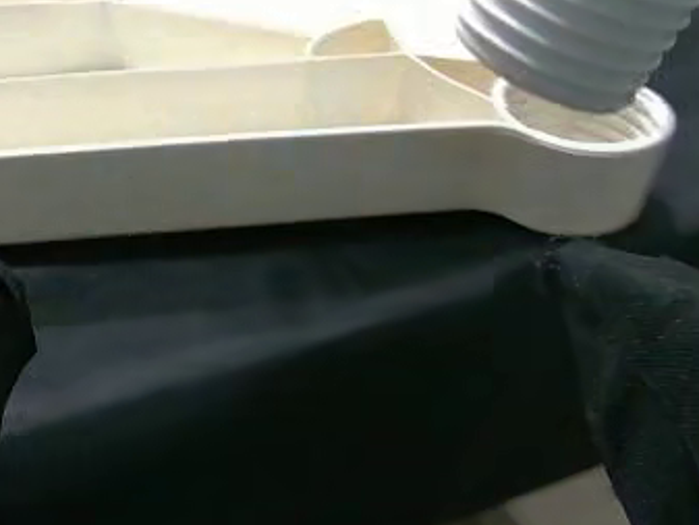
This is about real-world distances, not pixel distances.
Operator: I'm wondering how far the spot at <629, 175> is from the spot at <169, 440>. Answer in a sentence.
Robot: The distance is about 13.9cm.
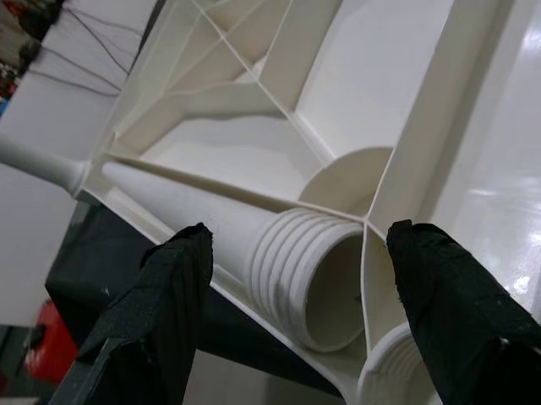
Operator: I'm wondering how far the spot at <521, 50> is from the spot at <322, 97>. Answer in a sentence.
Robot: The distance is about 9.5cm.
